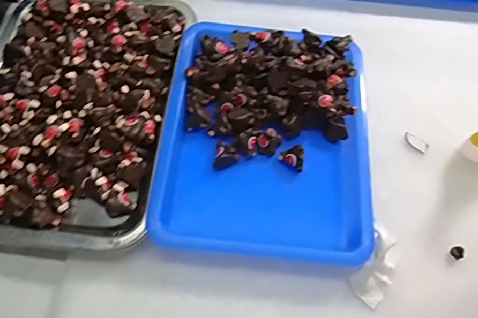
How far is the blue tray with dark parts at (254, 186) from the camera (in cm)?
37.2
